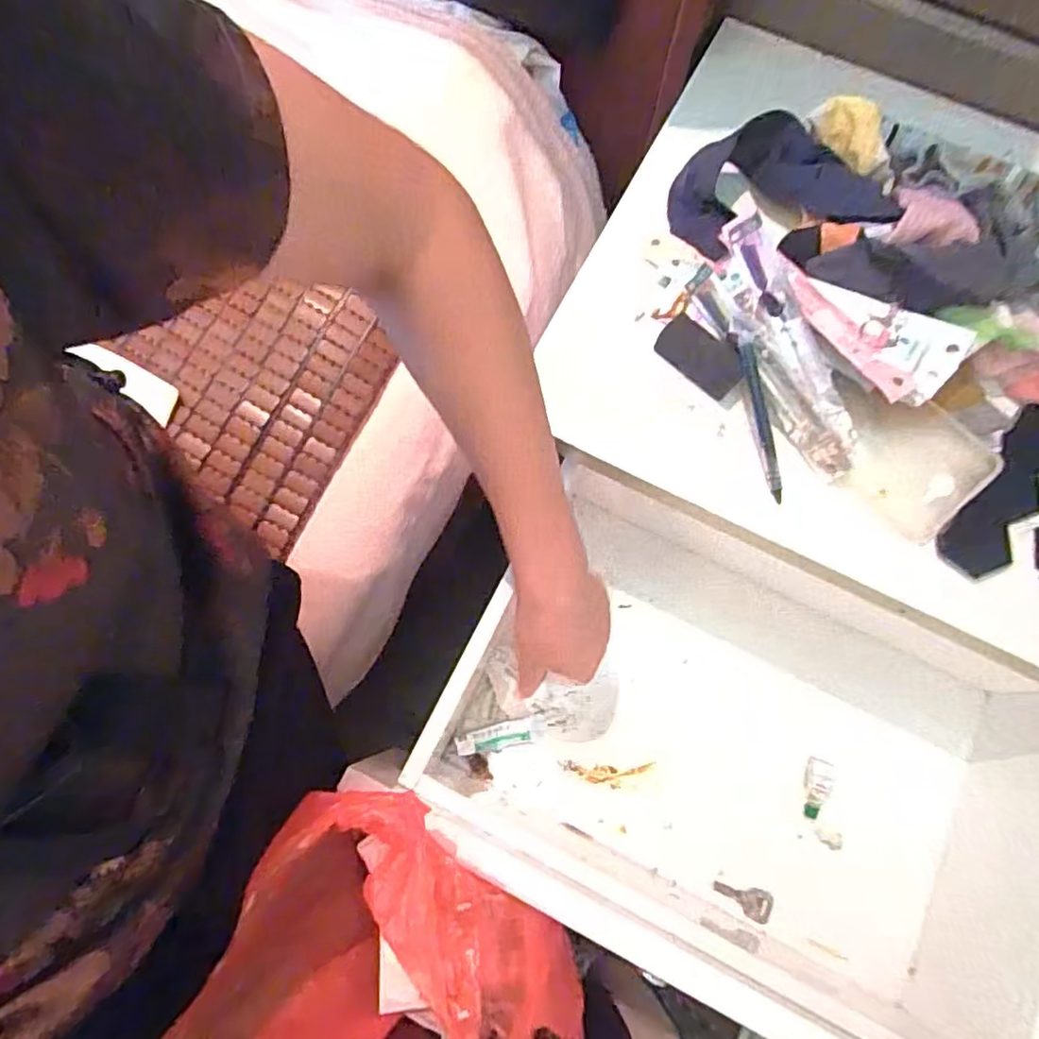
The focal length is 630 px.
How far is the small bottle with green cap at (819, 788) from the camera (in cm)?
54.9
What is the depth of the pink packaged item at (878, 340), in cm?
43.1
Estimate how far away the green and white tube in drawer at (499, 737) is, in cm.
56.0
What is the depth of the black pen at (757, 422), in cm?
44.7
